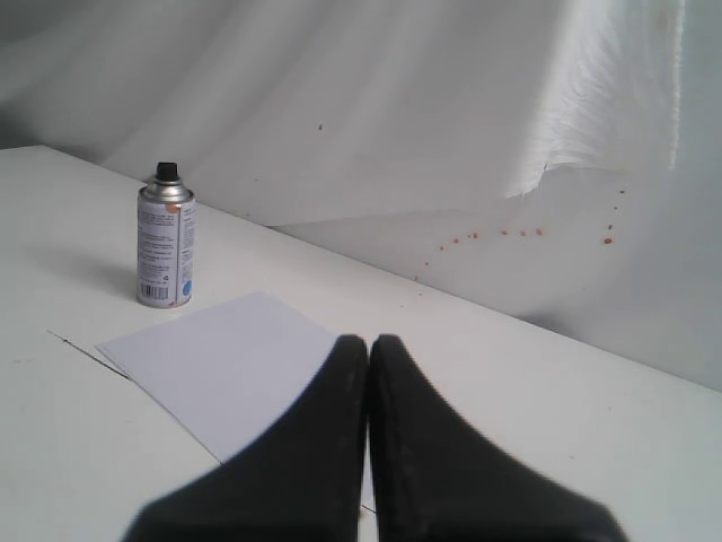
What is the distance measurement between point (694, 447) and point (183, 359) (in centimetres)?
51.2

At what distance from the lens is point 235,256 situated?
783mm

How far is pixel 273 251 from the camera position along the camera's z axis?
2.703ft

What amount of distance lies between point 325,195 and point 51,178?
1.609ft

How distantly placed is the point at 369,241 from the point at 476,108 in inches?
9.92

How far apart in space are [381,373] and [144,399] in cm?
45.3

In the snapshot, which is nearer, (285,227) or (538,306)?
(538,306)

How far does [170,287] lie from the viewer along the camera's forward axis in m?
0.62

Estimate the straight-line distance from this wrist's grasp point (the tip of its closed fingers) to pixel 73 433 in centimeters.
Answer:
41.2

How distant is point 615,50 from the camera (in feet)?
1.94

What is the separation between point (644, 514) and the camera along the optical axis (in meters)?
0.46

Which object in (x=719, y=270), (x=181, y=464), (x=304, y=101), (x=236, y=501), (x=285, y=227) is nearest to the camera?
(x=236, y=501)

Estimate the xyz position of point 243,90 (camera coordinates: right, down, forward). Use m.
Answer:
(-0.174, -0.233, 0.828)

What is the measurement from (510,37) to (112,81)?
2.232 ft

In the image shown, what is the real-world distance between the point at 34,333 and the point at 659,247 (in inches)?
26.49

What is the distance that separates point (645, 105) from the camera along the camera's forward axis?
596 millimetres

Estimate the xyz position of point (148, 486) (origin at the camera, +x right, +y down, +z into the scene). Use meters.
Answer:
(-0.154, 0.173, 0.409)

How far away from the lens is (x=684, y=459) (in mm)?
535

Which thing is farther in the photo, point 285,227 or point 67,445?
point 285,227

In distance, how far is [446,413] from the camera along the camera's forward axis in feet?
0.27

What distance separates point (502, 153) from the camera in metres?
0.65

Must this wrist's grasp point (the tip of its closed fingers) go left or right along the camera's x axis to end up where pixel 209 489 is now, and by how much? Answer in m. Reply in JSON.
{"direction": "left", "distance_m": 0.018}

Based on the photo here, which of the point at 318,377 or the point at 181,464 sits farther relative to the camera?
the point at 181,464

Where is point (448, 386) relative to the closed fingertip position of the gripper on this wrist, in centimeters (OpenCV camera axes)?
(9.0, 11.1, 46.0)

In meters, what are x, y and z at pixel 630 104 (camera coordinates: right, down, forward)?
(0.289, -0.153, 0.601)

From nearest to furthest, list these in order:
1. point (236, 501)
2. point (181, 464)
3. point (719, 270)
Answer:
point (236, 501) → point (181, 464) → point (719, 270)

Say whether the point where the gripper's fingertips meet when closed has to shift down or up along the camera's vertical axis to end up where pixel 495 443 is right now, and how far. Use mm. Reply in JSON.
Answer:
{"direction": "down", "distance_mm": 145}
